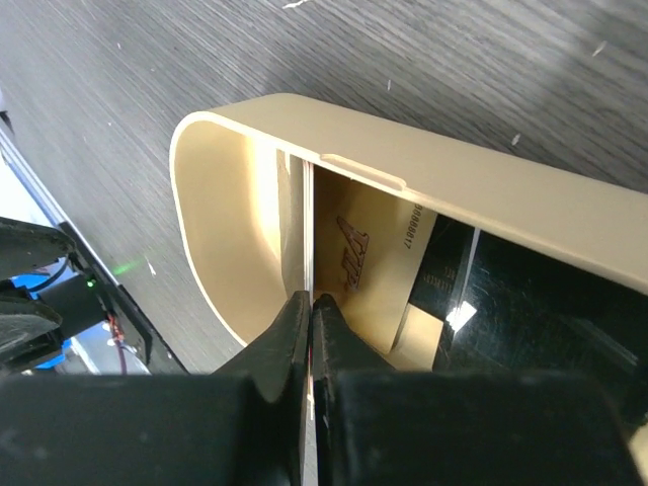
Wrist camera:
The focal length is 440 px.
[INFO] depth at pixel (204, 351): 37.1 centimetres
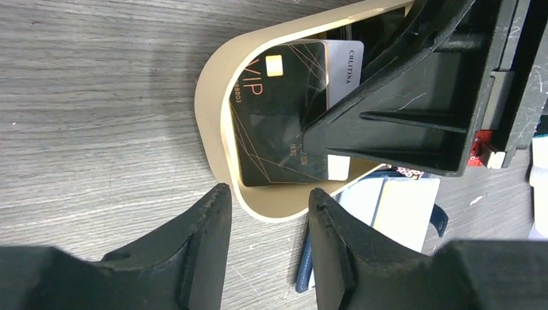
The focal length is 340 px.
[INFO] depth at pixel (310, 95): 19.0 centimetres
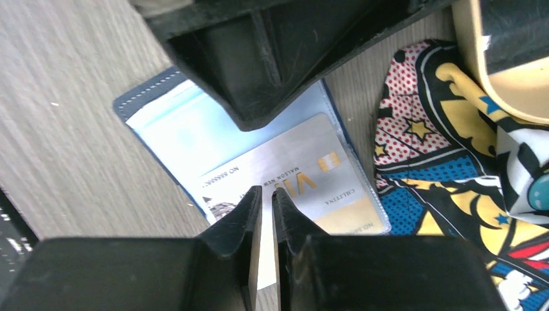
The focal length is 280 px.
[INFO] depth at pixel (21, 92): 14.6 centimetres
